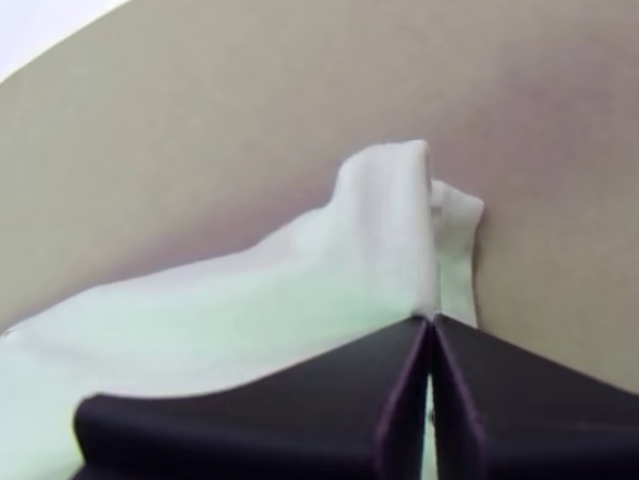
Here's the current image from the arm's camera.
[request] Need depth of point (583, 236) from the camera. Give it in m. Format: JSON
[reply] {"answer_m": 0.174}
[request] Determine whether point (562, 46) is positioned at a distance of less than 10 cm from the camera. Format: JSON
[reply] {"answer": false}
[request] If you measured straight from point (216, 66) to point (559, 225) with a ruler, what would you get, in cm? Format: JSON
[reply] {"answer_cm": 18.9}
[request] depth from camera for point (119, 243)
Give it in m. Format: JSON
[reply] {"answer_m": 0.257}
